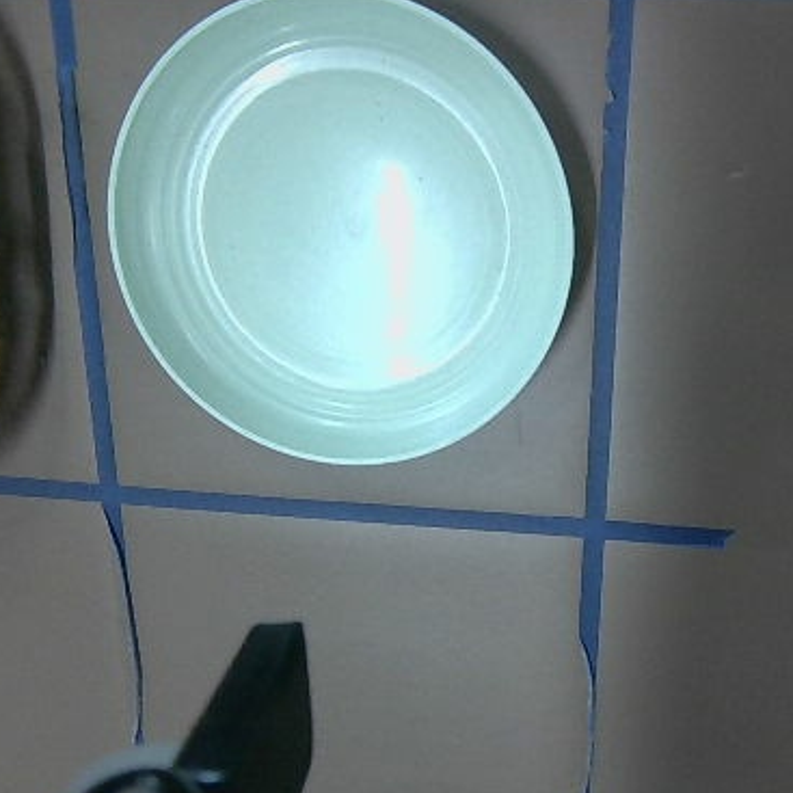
Query: camera to the plate at (x=342, y=206) distance pls
Measure in centimeters.
Result: 42.8 cm
Query: to point at the plate at (x=342, y=206) how must the gripper move in left right and up down
Measure in centimeters.
Result: Left: 10.0 cm; up: 6.2 cm
